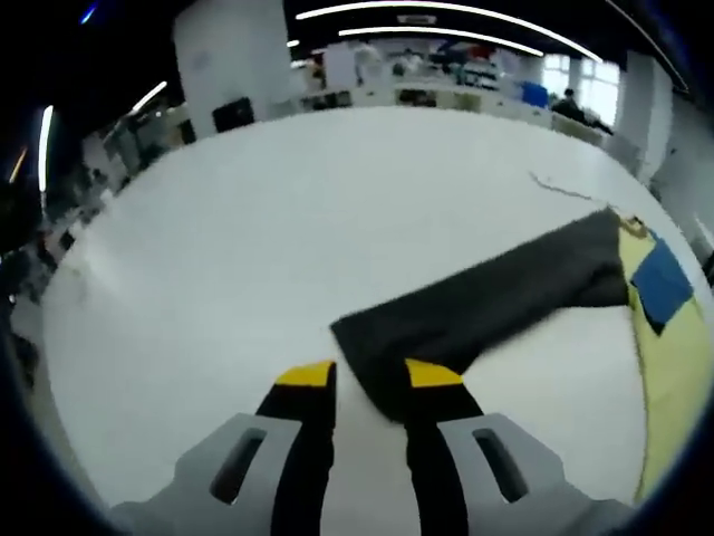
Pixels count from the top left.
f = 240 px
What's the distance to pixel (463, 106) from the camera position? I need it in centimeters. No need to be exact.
216 centimeters
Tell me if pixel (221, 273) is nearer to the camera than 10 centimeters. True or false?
false
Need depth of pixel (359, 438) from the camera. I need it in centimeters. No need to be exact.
11 centimeters
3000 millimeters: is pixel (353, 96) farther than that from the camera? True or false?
false
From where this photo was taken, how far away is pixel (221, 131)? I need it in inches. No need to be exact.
69 inches
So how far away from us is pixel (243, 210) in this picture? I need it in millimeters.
292 millimeters
